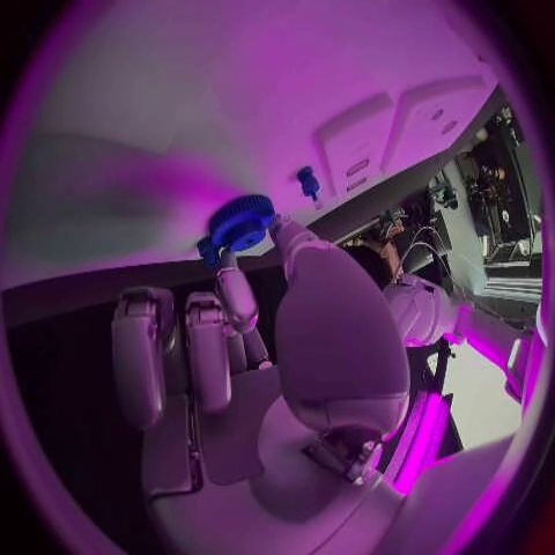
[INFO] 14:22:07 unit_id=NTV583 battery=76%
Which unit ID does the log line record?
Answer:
NTV583
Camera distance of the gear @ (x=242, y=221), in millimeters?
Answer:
The picture puts the gear @ (x=242, y=221) at a depth of 118 millimeters.
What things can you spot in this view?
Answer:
Robot hand, blue gear pieces, small blue peg, pale tabletop, cables
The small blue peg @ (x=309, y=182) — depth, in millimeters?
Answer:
The picture puts the small blue peg @ (x=309, y=182) at a depth of 109 millimeters.
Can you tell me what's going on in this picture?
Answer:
A pale robotic hand, tinted purple by the light, is holding or touching a blue toothed gear at a light-coloured surface, with a small blue peg nearby and a cluttered room in the background.
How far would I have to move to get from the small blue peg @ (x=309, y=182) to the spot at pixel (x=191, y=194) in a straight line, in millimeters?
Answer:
The actual distance between the small blue peg @ (x=309, y=182) and the spot at pixel (x=191, y=194) is close to 84 millimeters.
